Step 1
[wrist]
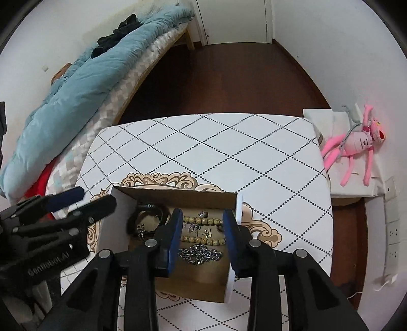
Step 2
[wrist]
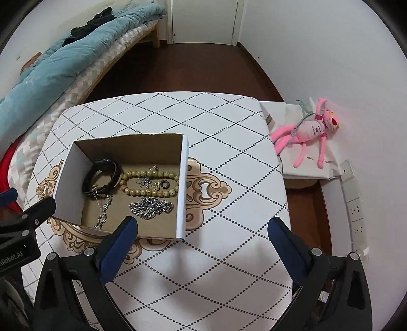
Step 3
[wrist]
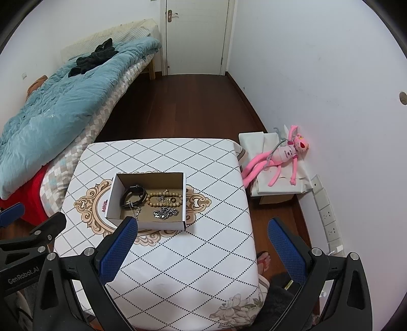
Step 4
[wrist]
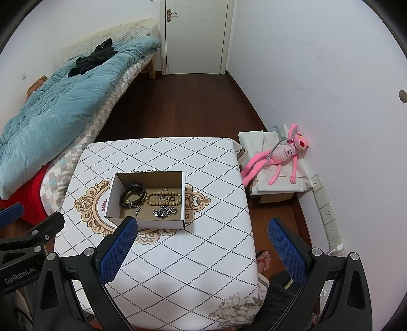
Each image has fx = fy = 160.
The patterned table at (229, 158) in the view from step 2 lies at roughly 25 centimeters from the camera.
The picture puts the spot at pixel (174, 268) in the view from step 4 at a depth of 30 centimeters.
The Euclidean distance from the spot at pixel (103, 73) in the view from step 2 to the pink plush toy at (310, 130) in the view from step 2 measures 100 centimeters.
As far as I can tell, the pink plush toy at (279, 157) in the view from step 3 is 78 centimeters from the camera.
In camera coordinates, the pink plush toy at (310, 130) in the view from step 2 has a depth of 55 centimeters.
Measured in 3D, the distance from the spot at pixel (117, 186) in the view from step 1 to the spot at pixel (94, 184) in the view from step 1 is 17 centimeters.
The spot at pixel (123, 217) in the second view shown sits 20 centimeters from the camera.
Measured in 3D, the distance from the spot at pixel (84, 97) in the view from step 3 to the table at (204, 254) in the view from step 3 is 76 centimeters.
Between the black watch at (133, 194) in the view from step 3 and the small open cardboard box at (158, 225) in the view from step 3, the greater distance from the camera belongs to the black watch.
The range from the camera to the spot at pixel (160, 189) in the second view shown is 22 centimeters.
